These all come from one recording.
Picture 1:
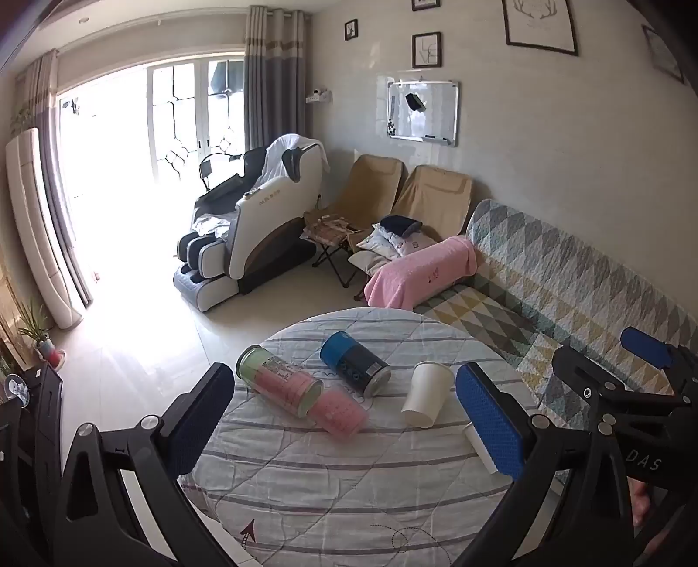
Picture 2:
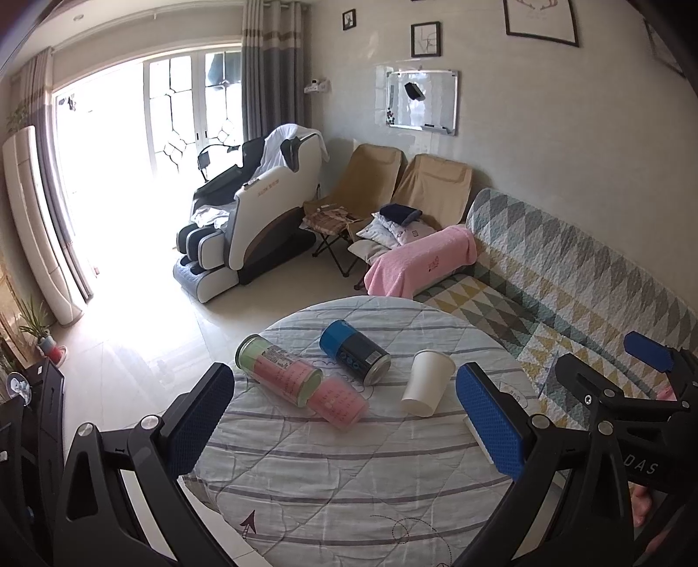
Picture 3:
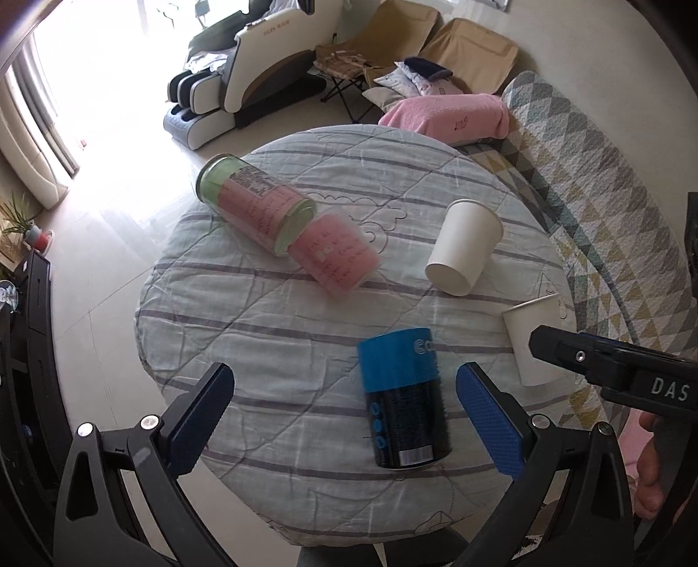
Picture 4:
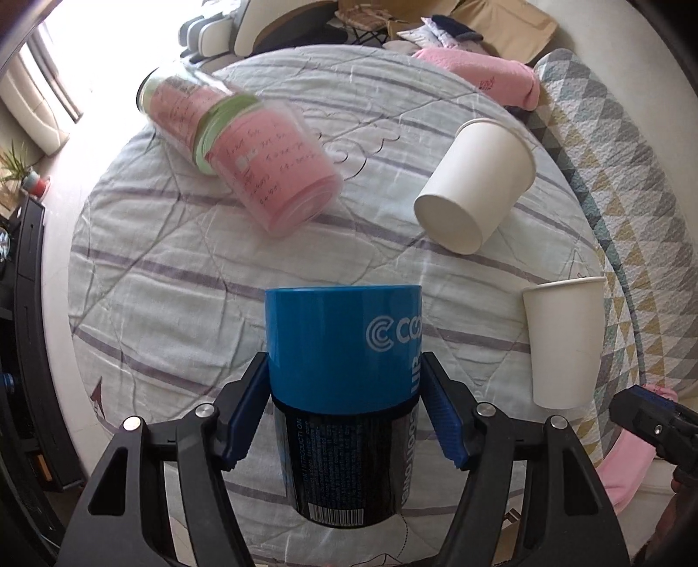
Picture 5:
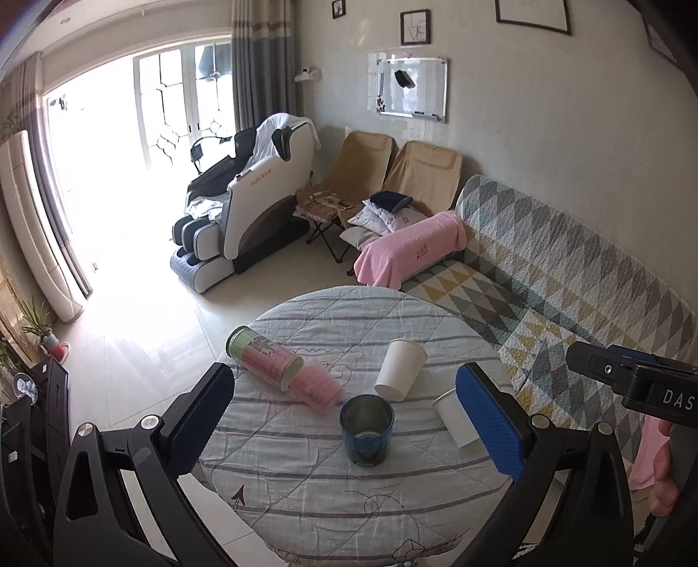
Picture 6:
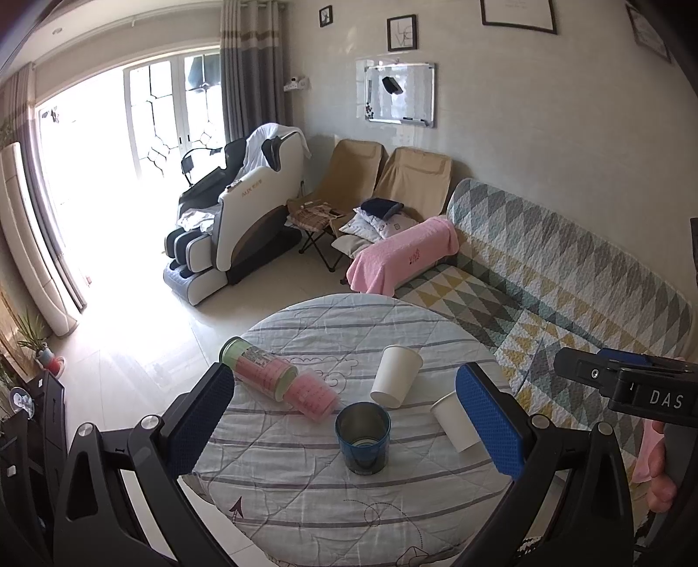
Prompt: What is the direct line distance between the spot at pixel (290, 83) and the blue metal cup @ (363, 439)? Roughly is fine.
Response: 2765 mm

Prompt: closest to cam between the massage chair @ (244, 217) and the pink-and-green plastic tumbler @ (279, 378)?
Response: The pink-and-green plastic tumbler

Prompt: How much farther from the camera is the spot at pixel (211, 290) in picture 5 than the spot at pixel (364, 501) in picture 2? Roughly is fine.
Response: 1505 mm

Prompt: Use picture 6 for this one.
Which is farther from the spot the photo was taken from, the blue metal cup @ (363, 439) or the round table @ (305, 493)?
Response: The blue metal cup

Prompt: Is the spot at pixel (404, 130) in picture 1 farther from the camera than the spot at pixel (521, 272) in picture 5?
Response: Yes

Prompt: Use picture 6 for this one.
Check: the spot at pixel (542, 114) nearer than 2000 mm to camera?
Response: Yes

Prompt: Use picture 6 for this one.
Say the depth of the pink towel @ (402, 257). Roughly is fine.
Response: 1115 mm

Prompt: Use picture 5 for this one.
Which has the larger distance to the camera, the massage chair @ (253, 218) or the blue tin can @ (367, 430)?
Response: The massage chair

